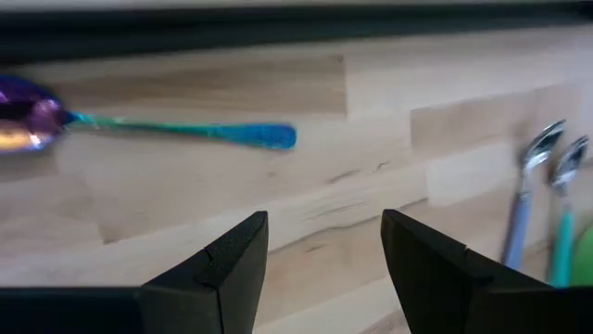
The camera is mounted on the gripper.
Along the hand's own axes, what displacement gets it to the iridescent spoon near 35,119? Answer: left: 13.0 cm / up: 3.1 cm / forward: 3.7 cm
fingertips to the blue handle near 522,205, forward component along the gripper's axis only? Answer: 16.9 cm
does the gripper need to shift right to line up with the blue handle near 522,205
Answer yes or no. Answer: yes
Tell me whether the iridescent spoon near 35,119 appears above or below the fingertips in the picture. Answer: above
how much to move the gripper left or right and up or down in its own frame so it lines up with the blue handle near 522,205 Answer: right: 21.0 cm / down: 7.8 cm
